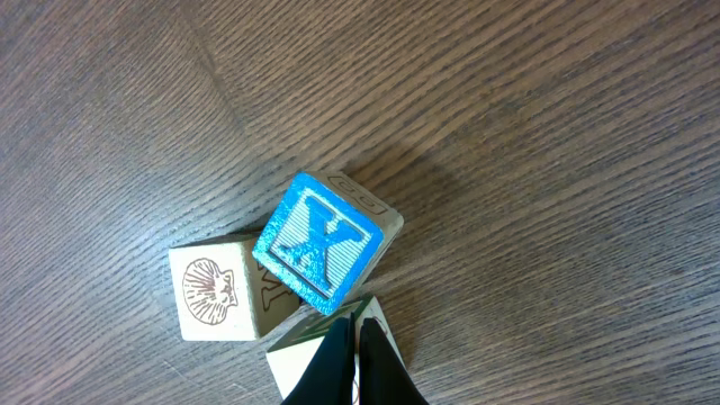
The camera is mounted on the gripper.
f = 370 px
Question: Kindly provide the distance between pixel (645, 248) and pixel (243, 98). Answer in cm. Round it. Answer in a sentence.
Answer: The distance of pixel (645, 248) from pixel (243, 98) is about 14 centimetres.

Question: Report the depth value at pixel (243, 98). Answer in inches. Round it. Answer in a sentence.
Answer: The estimated depth of pixel (243, 98) from the camera is 5 inches.

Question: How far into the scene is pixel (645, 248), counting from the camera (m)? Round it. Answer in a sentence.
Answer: Looking through the camera, pixel (645, 248) is about 0.10 metres away.

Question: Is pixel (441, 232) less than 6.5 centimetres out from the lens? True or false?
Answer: false

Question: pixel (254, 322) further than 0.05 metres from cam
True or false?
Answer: true

